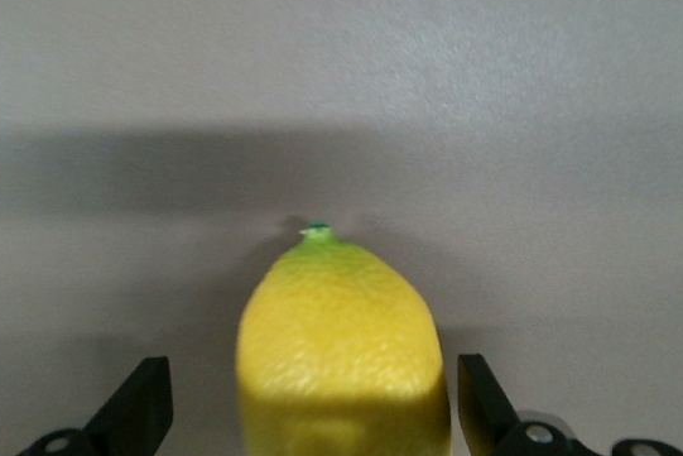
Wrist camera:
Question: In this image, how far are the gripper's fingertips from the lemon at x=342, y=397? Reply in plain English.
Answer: Distance from the claw tips to the lemon at x=342, y=397 is estimated at 0.048 m.

